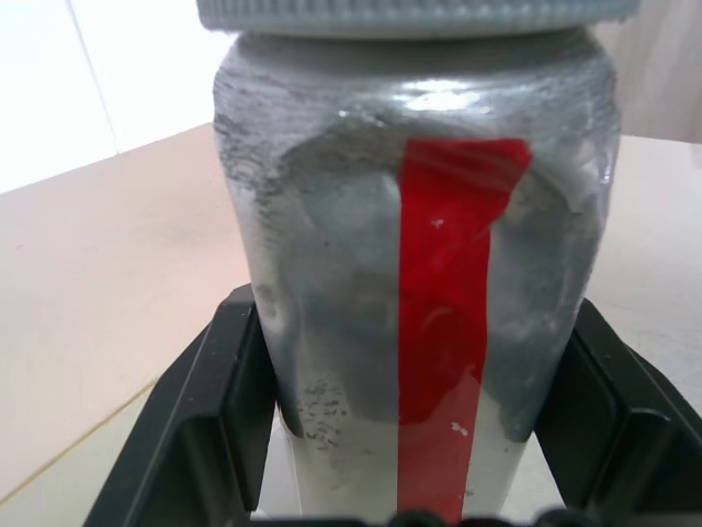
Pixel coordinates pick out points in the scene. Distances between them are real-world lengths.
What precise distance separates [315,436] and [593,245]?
52 millimetres

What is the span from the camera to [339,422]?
0.225ft

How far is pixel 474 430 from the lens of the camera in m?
0.07

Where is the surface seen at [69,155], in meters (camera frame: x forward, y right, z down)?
(0.541, -0.357, -0.140)

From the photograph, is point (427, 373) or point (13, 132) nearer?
point (427, 373)

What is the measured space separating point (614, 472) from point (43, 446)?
26.3 centimetres

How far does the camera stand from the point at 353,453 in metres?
0.07

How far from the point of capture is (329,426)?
70 mm

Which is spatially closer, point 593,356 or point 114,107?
point 593,356

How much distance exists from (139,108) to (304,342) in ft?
2.13

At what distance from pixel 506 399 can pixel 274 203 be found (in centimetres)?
4.5

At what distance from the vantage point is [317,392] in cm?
6.7

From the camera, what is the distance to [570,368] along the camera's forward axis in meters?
0.07

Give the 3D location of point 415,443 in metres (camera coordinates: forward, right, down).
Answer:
(0.069, 0.010, 0.028)

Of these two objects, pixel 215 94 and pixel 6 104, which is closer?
pixel 215 94

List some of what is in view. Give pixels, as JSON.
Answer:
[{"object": "jar", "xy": [352, 273]}]

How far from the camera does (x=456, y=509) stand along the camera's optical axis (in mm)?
80

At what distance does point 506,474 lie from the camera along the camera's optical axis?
8.1cm
